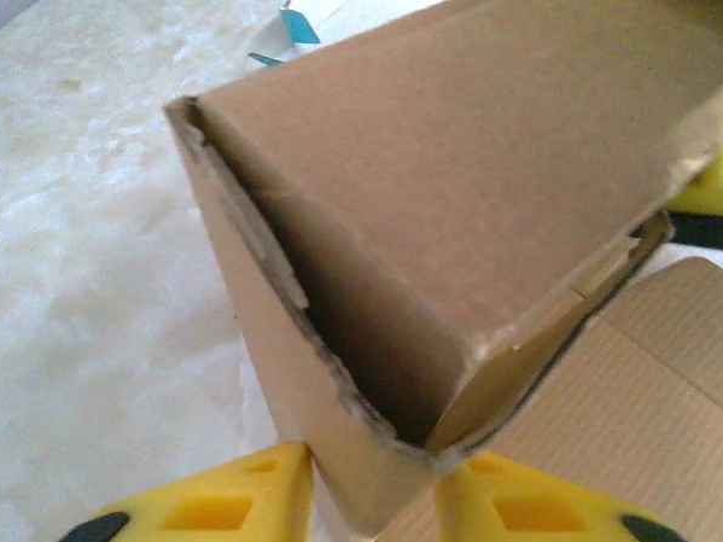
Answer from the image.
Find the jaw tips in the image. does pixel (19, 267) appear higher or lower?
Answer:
Higher
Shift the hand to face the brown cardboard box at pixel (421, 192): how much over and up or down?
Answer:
Right by 0.5 cm, up by 5.9 cm
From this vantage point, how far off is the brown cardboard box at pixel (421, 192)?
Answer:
About 5.1 cm
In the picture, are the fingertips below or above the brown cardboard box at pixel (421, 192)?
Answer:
Below
